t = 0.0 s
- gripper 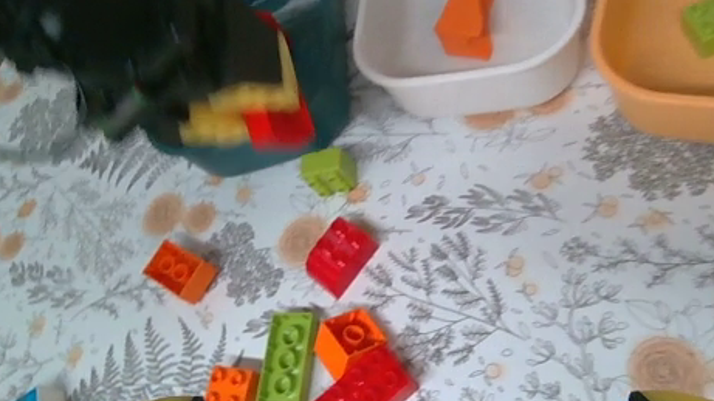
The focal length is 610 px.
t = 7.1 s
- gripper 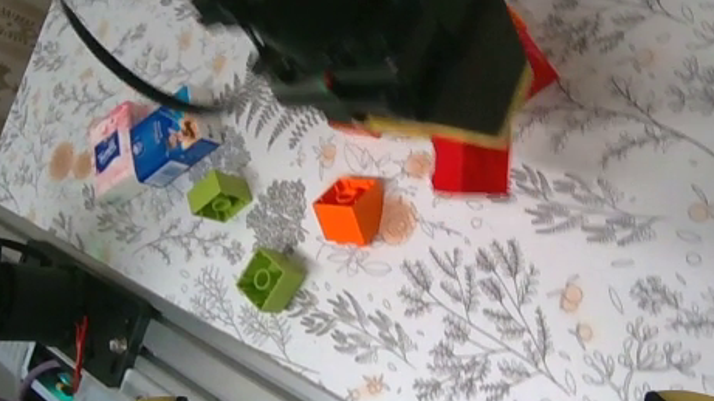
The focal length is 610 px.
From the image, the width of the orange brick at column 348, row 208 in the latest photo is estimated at four centimetres.
